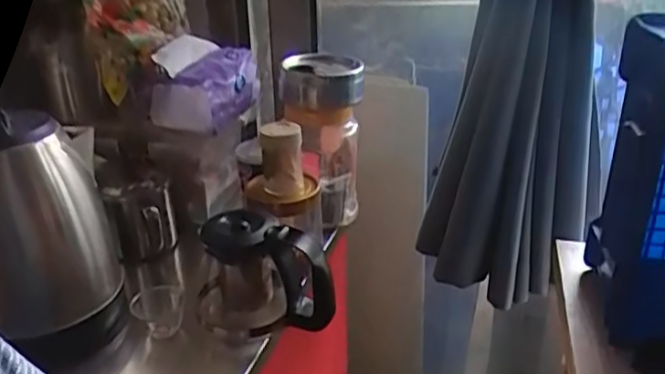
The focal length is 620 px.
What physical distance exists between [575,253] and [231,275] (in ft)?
1.198

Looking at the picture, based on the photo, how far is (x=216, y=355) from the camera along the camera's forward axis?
629 millimetres

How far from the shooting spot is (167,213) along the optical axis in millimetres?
747

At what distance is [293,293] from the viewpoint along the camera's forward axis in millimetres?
611

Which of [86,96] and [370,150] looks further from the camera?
[370,150]

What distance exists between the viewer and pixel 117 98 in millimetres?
707

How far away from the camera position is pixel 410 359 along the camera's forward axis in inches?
52.06

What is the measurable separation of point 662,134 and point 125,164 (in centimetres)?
58.6

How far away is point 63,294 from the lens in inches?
22.68

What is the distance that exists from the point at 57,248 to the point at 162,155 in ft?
0.762

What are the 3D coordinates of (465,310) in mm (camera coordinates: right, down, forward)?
(238, 222, 1121)

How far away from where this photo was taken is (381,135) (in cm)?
102.0

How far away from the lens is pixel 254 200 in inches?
26.87

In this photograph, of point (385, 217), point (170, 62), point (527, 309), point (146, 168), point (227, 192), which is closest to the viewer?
point (170, 62)

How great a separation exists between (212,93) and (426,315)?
705mm

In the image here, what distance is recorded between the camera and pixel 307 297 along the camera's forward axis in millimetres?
620

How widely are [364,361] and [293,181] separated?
86.1 cm

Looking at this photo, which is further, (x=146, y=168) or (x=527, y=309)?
(x=527, y=309)

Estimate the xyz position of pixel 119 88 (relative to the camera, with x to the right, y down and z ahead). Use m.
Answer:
(-0.240, -0.112, 0.704)

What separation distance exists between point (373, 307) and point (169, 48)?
2.635 feet

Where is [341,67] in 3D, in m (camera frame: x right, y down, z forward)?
(0.010, -0.140, 0.730)

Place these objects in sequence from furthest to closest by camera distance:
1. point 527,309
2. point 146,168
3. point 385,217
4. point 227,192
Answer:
point 385,217 → point 527,309 → point 227,192 → point 146,168

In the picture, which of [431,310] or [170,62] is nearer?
[170,62]
